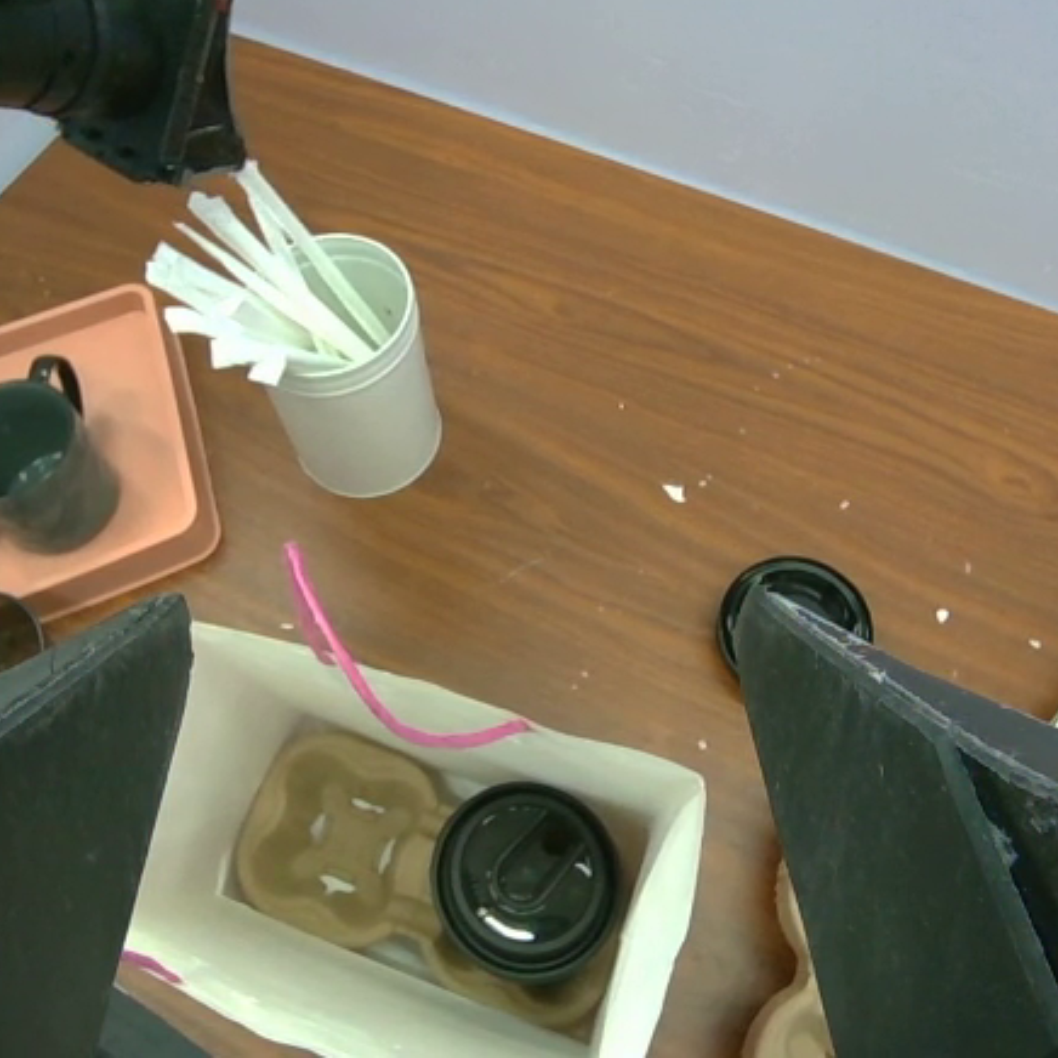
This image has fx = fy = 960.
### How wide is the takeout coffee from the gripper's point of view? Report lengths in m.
0.085 m, roughly.

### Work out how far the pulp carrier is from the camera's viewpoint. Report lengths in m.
I'd say 0.573 m.

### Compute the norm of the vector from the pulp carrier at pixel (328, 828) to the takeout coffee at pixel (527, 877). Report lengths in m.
approx 0.177 m

